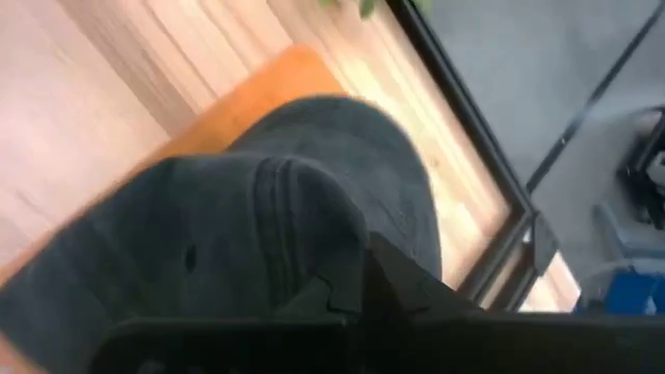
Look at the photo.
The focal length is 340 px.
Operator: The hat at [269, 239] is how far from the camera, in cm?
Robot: approx. 12.8 cm
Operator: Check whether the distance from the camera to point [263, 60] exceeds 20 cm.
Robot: yes
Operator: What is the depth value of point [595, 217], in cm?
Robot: approx. 214.3 cm
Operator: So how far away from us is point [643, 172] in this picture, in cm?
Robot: approx. 222.3 cm
